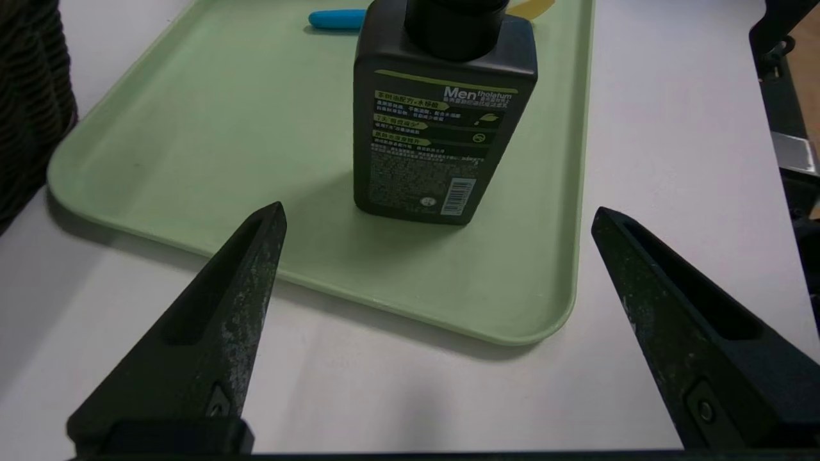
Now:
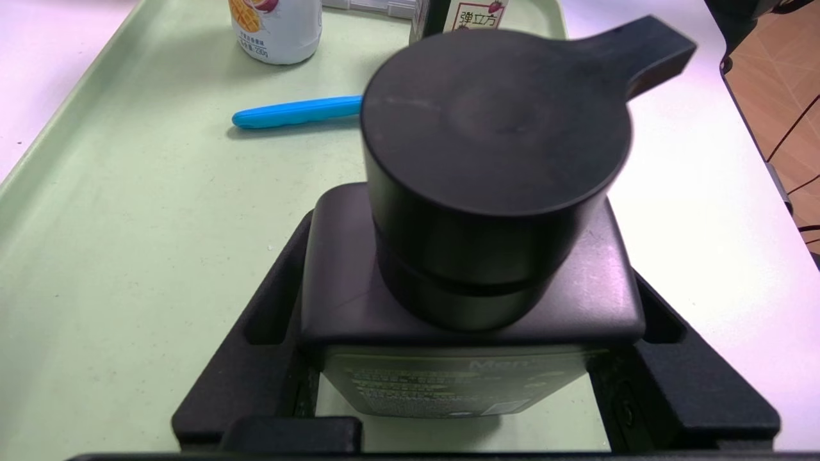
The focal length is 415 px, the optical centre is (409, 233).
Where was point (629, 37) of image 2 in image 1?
out of view
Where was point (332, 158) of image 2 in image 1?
hidden
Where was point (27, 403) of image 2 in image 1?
[158, 166]
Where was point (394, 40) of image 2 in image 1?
out of view
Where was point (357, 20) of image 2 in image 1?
out of view
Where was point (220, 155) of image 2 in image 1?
[296, 43]
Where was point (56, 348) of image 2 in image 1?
[177, 141]
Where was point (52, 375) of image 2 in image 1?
[173, 155]
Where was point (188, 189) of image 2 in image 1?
[270, 62]
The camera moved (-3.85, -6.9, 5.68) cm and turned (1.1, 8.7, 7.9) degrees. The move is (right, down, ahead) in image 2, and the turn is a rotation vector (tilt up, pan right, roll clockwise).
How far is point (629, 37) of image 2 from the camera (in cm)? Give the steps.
Same point in image 1: out of view, so can't triangulate
Estimated depth ≈ 6.7 cm
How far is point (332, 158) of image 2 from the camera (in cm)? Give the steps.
Same point in image 1: hidden, so can't triangulate
Estimated depth ≈ 21.5 cm
